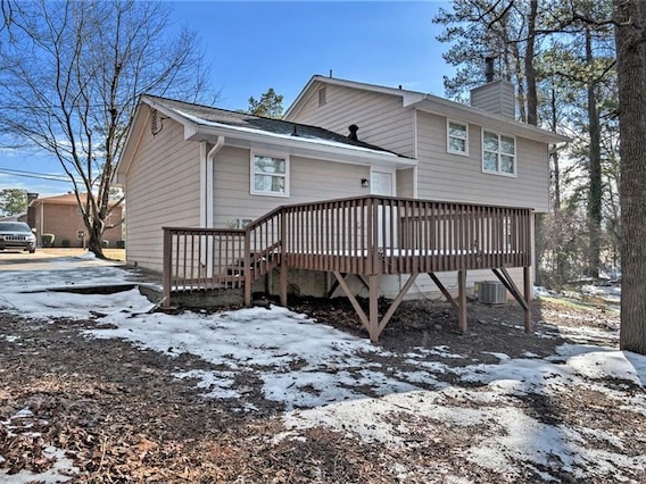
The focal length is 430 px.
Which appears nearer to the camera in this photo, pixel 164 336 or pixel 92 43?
pixel 164 336

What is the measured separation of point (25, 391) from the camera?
3.30 metres

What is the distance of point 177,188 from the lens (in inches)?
368

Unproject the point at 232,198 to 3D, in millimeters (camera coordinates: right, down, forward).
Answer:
(-1759, -853, 8469)

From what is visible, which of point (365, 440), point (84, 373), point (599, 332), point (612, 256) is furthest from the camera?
point (612, 256)

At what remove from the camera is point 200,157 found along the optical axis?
8113 mm

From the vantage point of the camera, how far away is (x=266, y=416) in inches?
129

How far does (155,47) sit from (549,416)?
1934 centimetres

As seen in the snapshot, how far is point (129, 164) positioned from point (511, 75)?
51.5 feet

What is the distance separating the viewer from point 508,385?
14.6 ft

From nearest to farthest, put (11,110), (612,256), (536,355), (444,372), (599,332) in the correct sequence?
(444,372)
(536,355)
(599,332)
(11,110)
(612,256)

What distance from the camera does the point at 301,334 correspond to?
19.5ft

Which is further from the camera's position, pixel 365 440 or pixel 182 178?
pixel 182 178

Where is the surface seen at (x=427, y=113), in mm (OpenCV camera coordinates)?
(2511, -3113, 10386)

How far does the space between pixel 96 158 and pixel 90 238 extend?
356 cm

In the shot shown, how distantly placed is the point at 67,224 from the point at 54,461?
3304 cm

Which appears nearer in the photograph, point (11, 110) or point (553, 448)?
point (553, 448)

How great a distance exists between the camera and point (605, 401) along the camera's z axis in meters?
4.28

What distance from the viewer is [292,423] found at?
10.4 ft

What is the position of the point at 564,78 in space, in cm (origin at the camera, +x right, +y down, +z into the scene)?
(464, -313, 821)

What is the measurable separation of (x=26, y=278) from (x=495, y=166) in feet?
37.9

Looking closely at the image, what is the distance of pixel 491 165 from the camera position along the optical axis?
1200cm

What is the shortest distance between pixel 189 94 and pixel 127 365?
17246 mm
